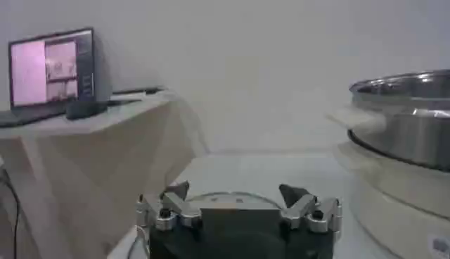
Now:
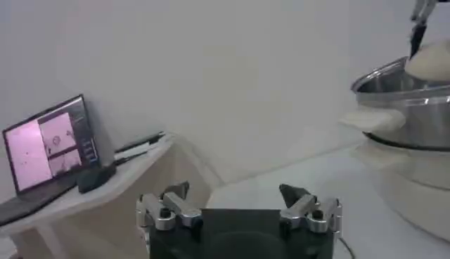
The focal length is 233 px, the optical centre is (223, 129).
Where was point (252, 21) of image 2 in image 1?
out of view
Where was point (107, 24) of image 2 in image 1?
out of view
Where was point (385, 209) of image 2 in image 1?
[347, 212]
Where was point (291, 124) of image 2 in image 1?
[288, 113]
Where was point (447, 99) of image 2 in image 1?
[435, 114]
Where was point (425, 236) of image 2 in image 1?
[371, 243]
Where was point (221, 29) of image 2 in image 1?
out of view
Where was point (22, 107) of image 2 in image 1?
[32, 24]
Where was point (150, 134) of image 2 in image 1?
[148, 86]
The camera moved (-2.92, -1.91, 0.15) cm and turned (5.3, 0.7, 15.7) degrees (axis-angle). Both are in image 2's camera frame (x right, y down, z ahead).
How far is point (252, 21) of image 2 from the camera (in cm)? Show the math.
Same point in image 1: out of view, so can't triangulate
Depth by eye ≈ 64.3 cm
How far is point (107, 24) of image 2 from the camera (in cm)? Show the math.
Same point in image 1: out of view, so can't triangulate
Depth by eye ≈ 71.9 cm
